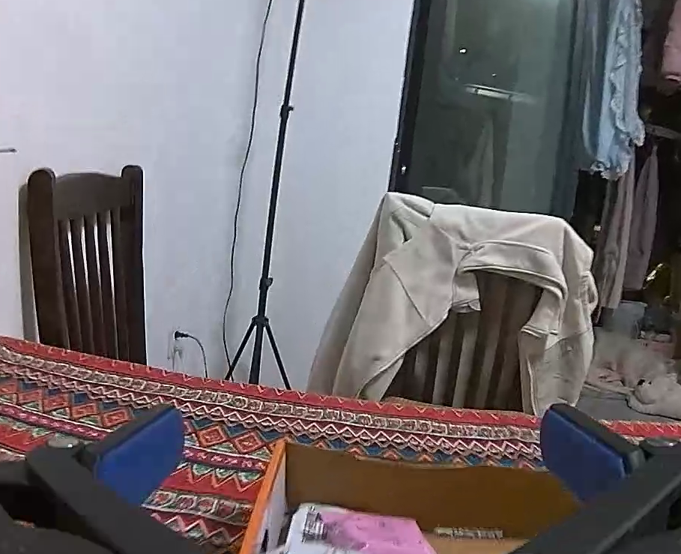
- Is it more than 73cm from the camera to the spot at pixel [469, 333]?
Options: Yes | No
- Yes
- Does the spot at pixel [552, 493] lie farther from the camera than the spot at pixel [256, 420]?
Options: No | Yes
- No
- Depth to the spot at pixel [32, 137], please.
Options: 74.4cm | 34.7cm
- 74.4cm
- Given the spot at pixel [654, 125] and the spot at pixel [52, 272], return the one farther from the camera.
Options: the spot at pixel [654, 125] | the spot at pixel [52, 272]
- the spot at pixel [654, 125]
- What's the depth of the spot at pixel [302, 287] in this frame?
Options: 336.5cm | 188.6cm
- 188.6cm
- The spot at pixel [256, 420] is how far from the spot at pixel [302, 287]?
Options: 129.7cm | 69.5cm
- 129.7cm
